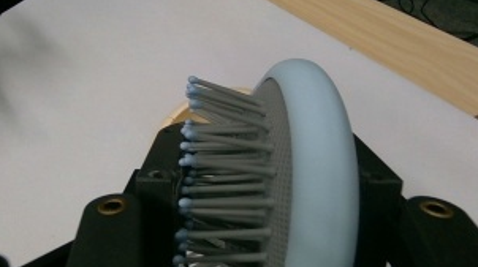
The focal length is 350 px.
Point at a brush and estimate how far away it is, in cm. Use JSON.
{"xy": [266, 236], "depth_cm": 7.2}
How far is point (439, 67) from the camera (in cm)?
34.9
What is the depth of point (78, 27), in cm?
44.2
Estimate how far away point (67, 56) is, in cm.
41.7
